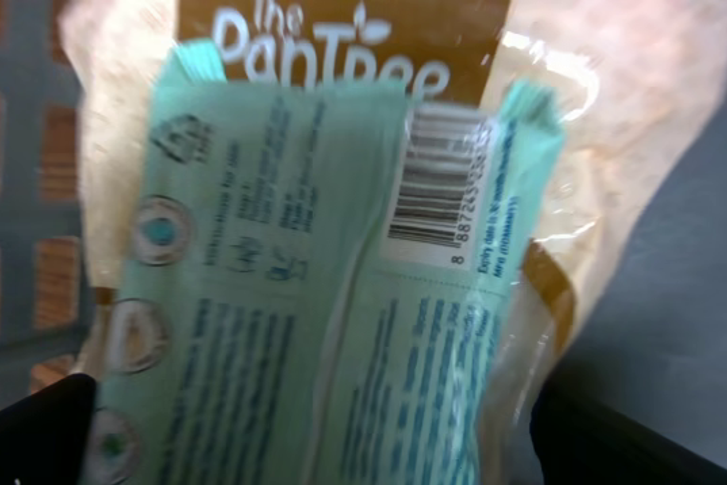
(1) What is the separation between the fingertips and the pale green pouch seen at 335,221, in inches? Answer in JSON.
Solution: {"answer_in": 1.6}
